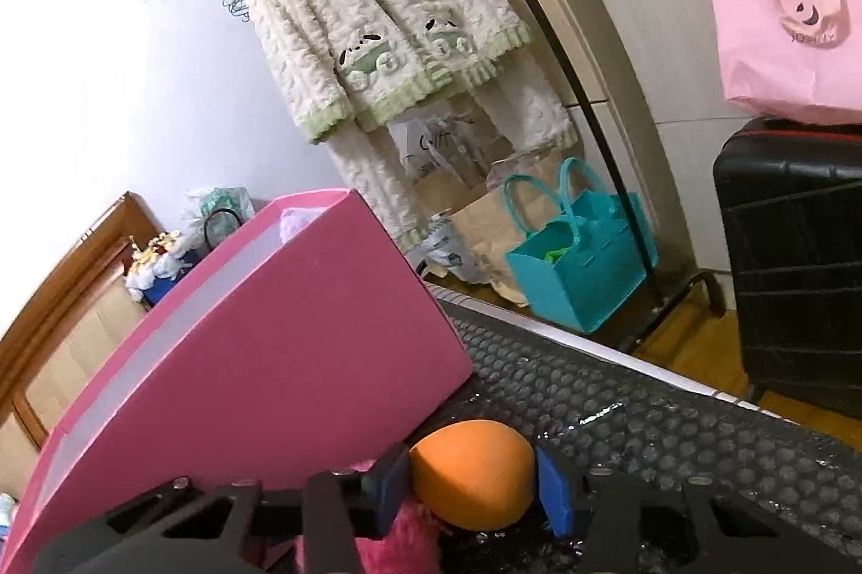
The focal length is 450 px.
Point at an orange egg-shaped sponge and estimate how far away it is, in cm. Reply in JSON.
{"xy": [474, 475], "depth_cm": 13.0}
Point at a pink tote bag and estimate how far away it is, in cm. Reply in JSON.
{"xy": [784, 67], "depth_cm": 40.1}
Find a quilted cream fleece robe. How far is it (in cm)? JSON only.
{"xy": [366, 23], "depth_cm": 72.5}
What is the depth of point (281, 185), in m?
1.348
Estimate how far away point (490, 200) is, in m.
1.019
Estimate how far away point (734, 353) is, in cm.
86.7
